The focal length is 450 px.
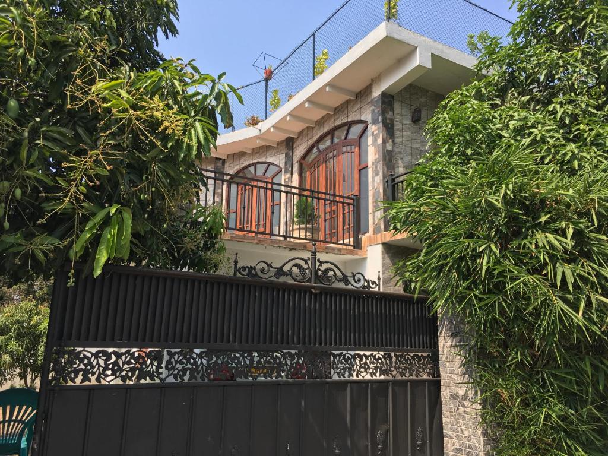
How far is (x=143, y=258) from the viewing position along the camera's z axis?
3.91 m

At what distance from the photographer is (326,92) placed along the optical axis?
8227mm

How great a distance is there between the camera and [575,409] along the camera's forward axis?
4.00 meters

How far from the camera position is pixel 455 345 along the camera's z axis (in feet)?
16.0

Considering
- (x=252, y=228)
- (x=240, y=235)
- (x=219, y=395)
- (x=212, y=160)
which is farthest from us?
(x=212, y=160)

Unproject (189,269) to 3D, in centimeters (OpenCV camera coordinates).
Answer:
(-115, 42, 453)

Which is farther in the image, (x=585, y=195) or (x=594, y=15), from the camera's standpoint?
(x=594, y=15)

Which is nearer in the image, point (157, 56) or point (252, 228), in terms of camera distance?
point (157, 56)

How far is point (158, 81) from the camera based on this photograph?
3.27 meters

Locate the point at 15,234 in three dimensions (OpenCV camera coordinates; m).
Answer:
(-1.90, 0.04, 2.97)

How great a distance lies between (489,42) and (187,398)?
5.25 meters

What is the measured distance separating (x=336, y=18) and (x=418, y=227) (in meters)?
5.37

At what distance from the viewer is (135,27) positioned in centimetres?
418

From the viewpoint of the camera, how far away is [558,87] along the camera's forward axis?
4.99 meters

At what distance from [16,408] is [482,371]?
4.26 meters

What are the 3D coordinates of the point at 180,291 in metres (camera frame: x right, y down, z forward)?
(-1.03, 0.53, 3.76)

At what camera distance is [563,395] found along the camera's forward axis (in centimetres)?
406

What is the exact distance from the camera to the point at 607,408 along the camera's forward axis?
13.5ft

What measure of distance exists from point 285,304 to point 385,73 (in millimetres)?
4835

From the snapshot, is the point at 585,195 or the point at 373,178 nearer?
the point at 585,195

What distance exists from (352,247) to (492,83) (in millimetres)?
3022

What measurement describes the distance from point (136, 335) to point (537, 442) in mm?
3648

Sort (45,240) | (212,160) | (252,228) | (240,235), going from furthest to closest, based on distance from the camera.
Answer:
(212,160) > (252,228) > (240,235) > (45,240)
